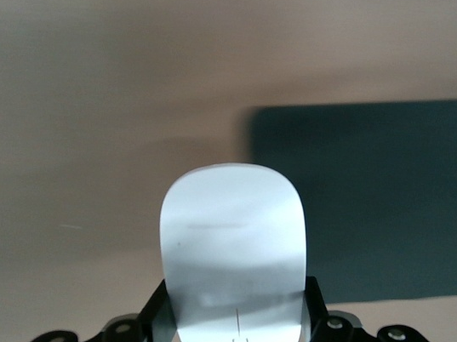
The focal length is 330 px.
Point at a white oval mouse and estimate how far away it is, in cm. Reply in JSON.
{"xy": [234, 251], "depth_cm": 13.5}
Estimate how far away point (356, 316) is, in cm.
26.8
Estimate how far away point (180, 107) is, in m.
0.17
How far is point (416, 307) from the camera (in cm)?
26.7
